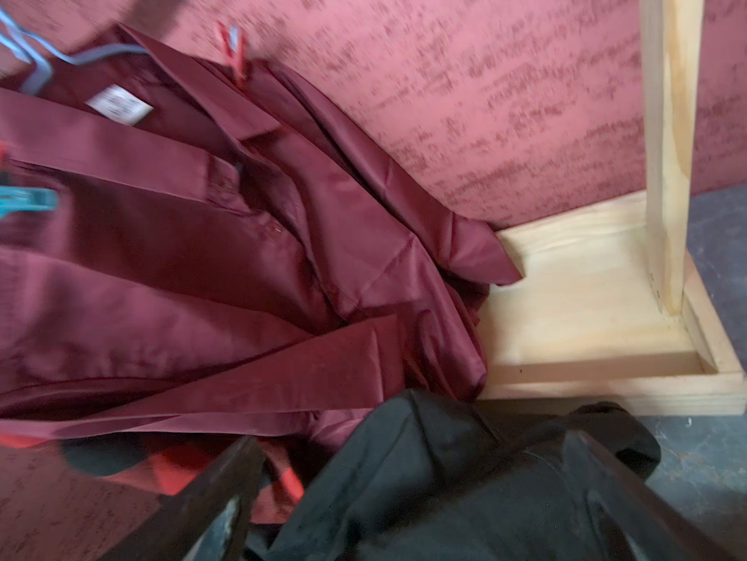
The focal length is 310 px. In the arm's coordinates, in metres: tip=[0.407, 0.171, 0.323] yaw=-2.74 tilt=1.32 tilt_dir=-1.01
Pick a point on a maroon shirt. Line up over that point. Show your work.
Maroon shirt: at (209, 252)
Going straight down, the gripper lands at: (548, 538)
Error right in the image ≈ -0.191 m
Error up in the image ≈ 0.179 m
Image right, in the arm's axes = (cos(yaw), sin(yaw)) = (cos(-2.74), sin(-2.74)) = (-0.920, -0.391)
Image up, in the arm's axes = (-sin(yaw), cos(yaw)) = (0.391, -0.920)
Move = error right × image right + error up × image up = -0.191 × (-0.920, -0.391) + 0.179 × (0.391, -0.920) = (0.246, -0.090) m
Goal = tip + move = (0.407, 0.171) + (0.246, -0.090) = (0.653, 0.081) m
Distance to move = √(0.246² + (-0.090)²) = 0.262 m
Lined up before moving (within 0.02 m)? 0.262 ≥ 0.02, so no
